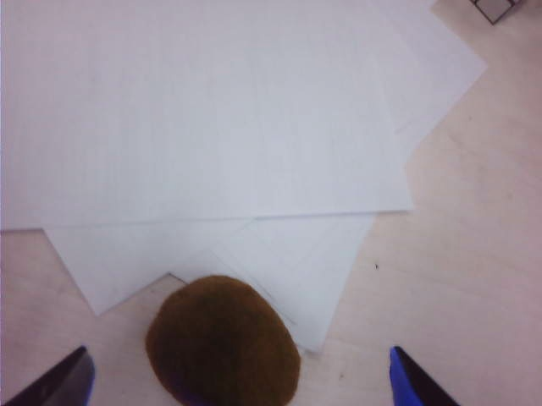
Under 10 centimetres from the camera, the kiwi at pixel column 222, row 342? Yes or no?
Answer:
No.
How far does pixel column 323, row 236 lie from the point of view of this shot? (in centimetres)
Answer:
~24.1 centimetres.
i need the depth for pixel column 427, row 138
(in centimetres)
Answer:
~30.0 centimetres.
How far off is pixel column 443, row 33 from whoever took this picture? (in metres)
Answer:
~0.353 metres.
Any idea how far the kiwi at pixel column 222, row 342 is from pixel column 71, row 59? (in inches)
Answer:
~7.5 inches.
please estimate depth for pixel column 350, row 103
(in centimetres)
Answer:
~28.7 centimetres.
